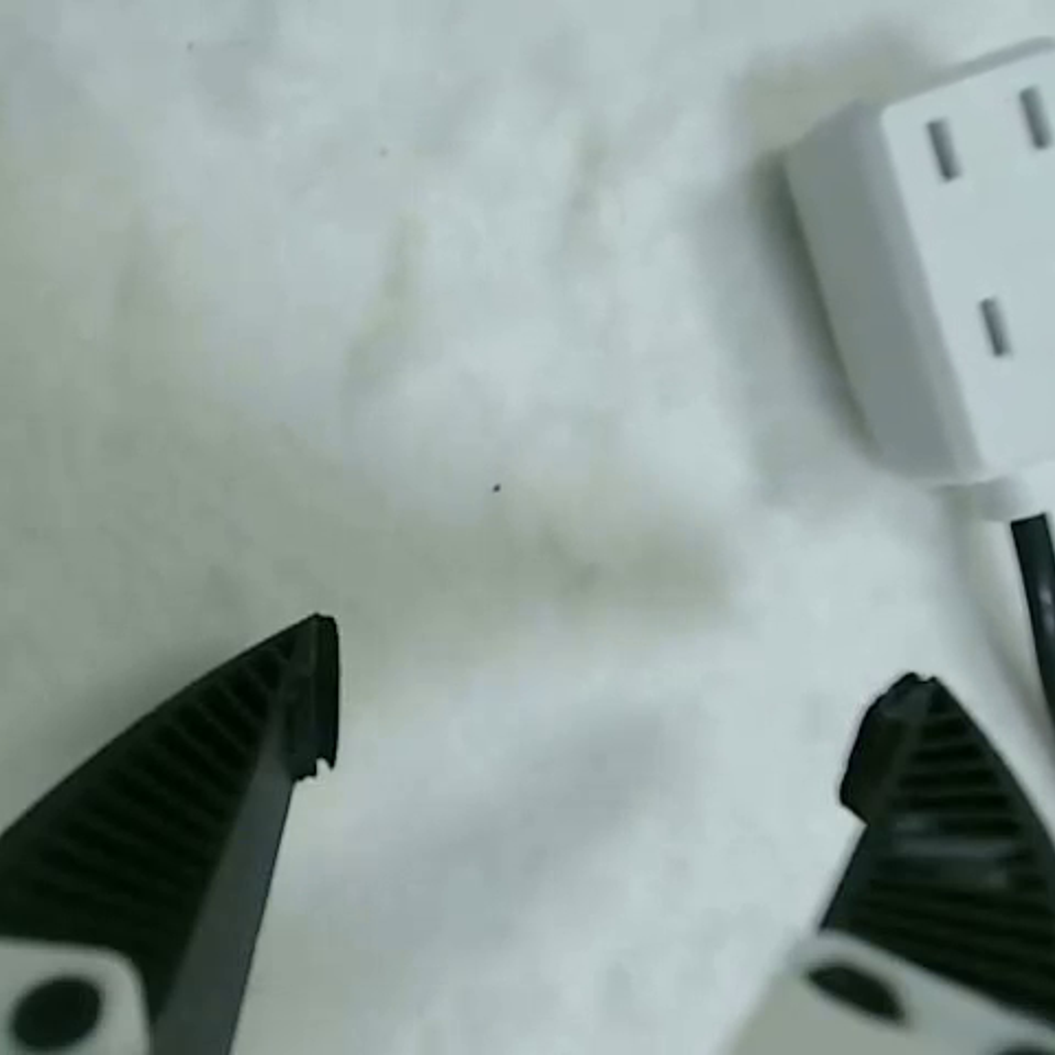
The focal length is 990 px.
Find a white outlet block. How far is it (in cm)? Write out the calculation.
Position in the image: (972, 289)
Endpoints: (933, 89), (933, 478)
Apparent size = 478 - 89 = 389 px
Actual size ~ 4.8 cm
Distance from the camera = focal length * actual size / apparent size = 990 * 4.8 / 389 = 12.2 cm
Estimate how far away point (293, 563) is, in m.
0.139
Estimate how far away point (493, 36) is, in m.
0.138
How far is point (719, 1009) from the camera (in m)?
0.147
